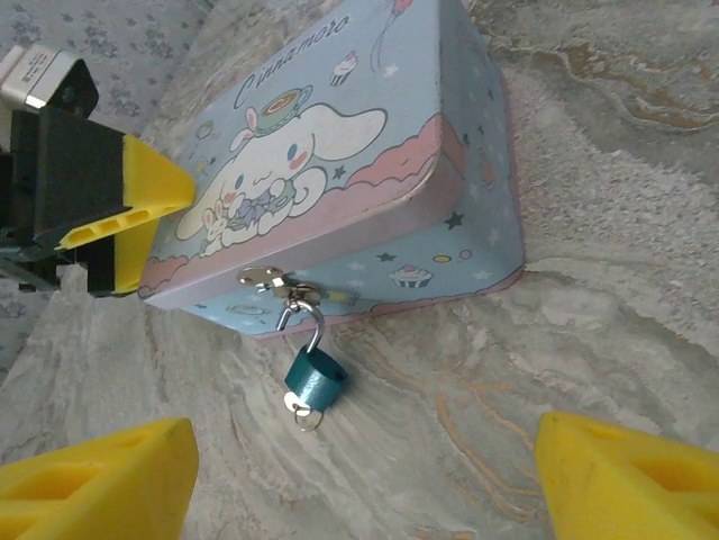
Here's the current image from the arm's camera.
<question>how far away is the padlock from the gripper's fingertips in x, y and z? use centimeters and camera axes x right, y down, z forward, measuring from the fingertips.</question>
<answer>-2.1, 1.2, 9.8</answer>
